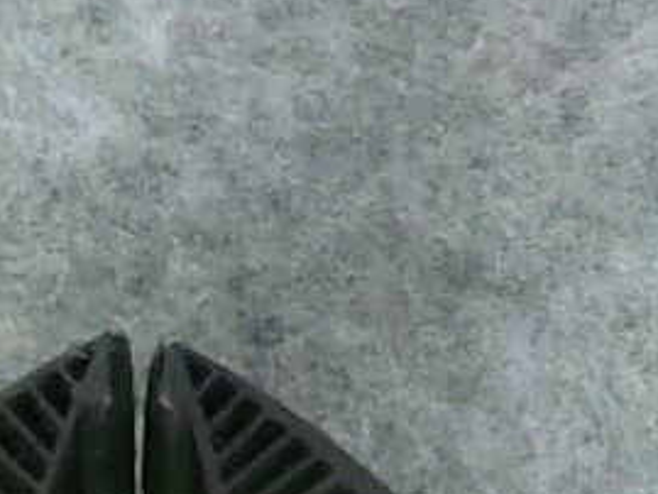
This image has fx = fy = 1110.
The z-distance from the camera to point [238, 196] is 17.1 cm.
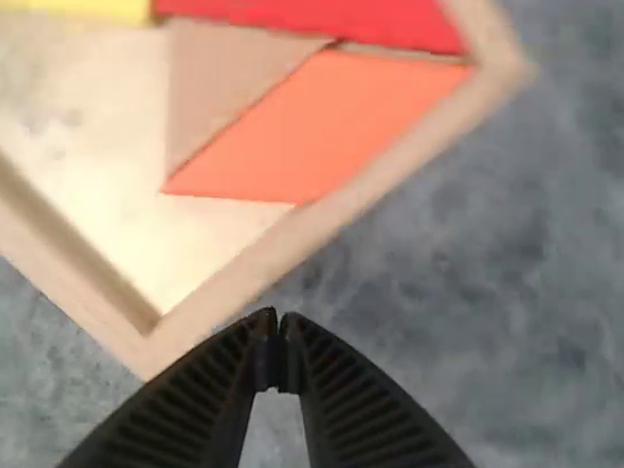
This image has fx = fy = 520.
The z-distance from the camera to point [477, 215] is 14.6 cm.
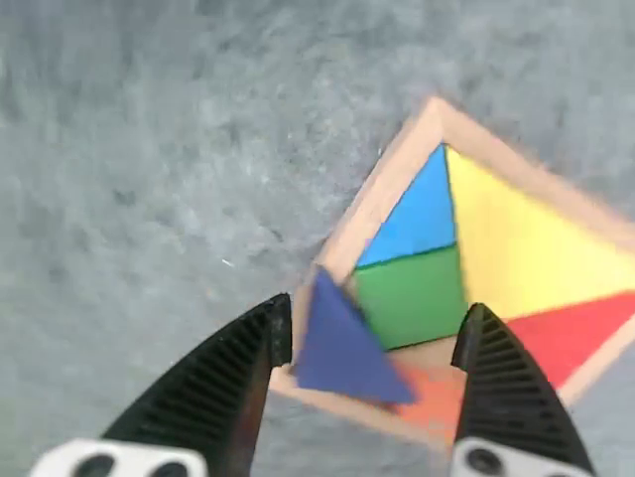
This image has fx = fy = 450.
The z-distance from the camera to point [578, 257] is 14.7 cm.
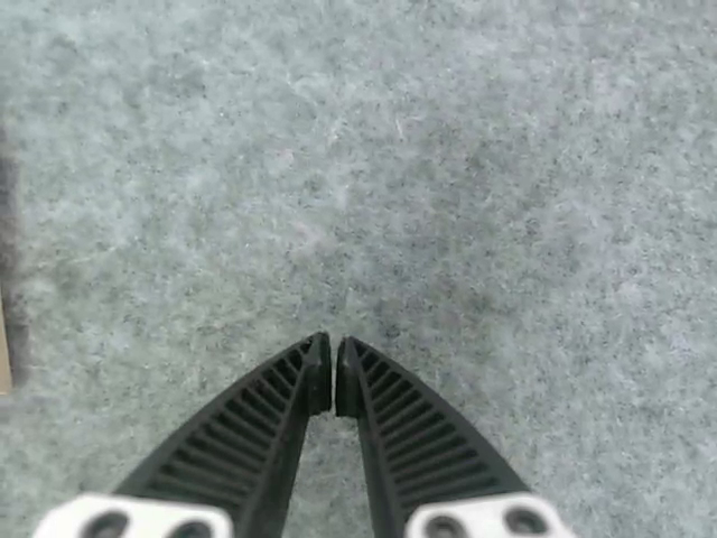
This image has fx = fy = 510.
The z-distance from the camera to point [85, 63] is 17.3 cm.
